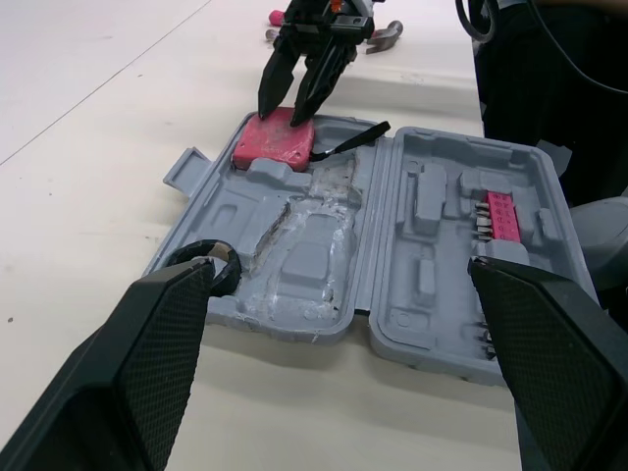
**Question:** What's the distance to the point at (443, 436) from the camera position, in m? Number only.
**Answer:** 0.180

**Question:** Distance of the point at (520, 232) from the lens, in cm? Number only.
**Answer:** 24.9

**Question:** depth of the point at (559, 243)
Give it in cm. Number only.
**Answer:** 24.0

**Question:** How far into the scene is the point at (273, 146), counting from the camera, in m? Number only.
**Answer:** 0.302

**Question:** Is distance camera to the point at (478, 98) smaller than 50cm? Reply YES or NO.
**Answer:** YES

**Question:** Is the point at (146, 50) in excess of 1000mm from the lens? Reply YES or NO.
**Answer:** NO

